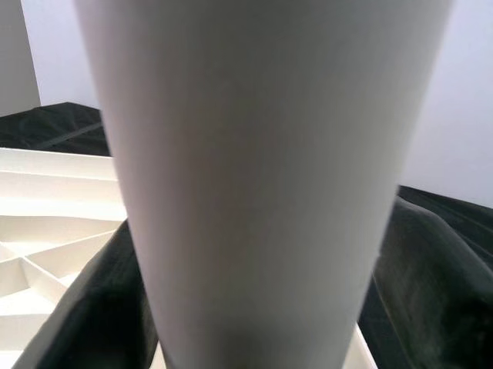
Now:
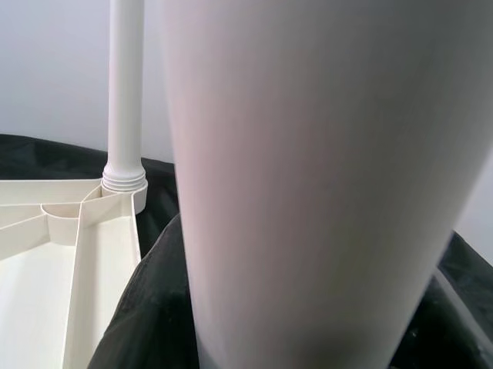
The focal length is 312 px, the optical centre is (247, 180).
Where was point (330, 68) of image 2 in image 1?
out of view
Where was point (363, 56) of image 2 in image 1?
out of view
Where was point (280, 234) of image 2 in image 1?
out of view
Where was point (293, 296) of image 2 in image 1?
out of view
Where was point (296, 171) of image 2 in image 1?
out of view
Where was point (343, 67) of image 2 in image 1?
out of view
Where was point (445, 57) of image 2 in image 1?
out of view
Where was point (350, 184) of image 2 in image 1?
out of view
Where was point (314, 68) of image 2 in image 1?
out of view
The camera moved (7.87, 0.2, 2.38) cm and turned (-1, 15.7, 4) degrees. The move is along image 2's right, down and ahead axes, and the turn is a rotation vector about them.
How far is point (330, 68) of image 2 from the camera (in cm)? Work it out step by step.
In image 1: out of view, so can't triangulate
Estimated depth ≈ 4.2 cm
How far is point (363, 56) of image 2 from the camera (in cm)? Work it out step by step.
In image 1: out of view, so can't triangulate
Estimated depth ≈ 4.2 cm
